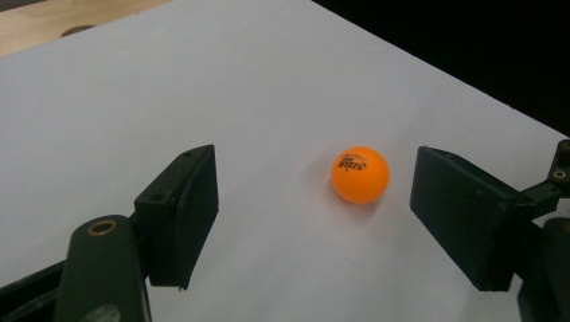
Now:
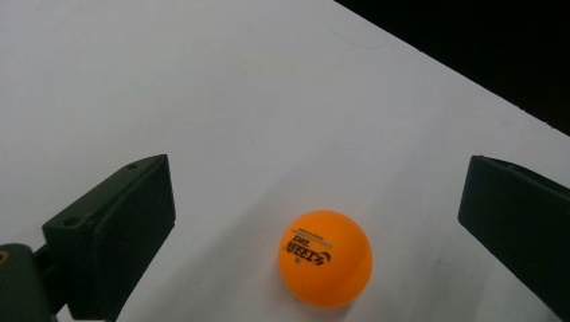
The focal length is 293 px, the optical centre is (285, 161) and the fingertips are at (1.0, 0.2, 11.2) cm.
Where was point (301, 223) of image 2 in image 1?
[346, 152]
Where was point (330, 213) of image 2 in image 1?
[363, 147]
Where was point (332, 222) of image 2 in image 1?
[365, 150]
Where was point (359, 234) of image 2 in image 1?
[381, 157]
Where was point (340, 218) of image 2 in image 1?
[370, 149]
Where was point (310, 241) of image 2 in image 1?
[354, 158]
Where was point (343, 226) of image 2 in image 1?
[372, 152]
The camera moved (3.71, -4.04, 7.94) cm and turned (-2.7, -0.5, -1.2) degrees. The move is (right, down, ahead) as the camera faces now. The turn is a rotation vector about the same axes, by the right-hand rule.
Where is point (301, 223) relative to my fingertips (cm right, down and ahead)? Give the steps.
Same point in image 1: (346, 152)
Lens distortion: small
Corrected for the turn = (346, 152) rotated by (2.7, 0.5, 1.2) degrees = (349, 139)
Disparity in y = 139 - 223 = -84 px
Pixels from centre = 139 - 161 = -22 px
Depth = (focal length * move down - pixels from centre * move ahead) / disparity = (293 * (-4.04) - (-22) * 7.94) / (-84) = (-1183.72 - (-174.68)) / (-84) = -1009.04 / (-84) = 12.0 cm
Right of the camera = (x - centre x) * depth / focal length = (301 - 285) * 12.0 / 293 = 0.7 cm
Down from the camera = (y - centre y) * depth / focal length = (223 - 161) * 12.0 / 293 = 2.5 cm
From the fingertips = (right, down, depth) - fingertips = (0.7, 2.5, 12.0) - (1.0, 0.2, 11.2) = (-0.3, 2.3, 0.8) cm
Between the fingers? no
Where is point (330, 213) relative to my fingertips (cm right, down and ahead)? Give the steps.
Same point in image 1: (363, 147)
Lens distortion: small
Corrected for the turn = (363, 147) rotated by (2.7, 0.5, 1.2) degrees = (366, 135)
Disparity in y = 135 - 213 = -78 px
Pixels from centre = 135 - 161 = -26 px
Depth = (focal length * move down - pixels from centre * move ahead) / disparity = (293 * (-4.04) - (-26) * 7.94) / (-78) = (-1183.72 - (-206.44)) / (-78) = -977.28 / (-78) = 12.5 cm
Right of the camera = (x - centre x) * depth / focal length = (330 - 285) * 12.5 / 293 = 1.9 cm
Down from the camera = (y - centre y) * depth / focal length = (213 - 161) * 12.5 / 293 = 2.2 cm
From the fingertips = (right, down, depth) - fingertips = (1.9, 2.2, 12.5) - (1.0, 0.2, 11.2) = (0.9, 2.0, 1.3) cm
Between the fingers? no
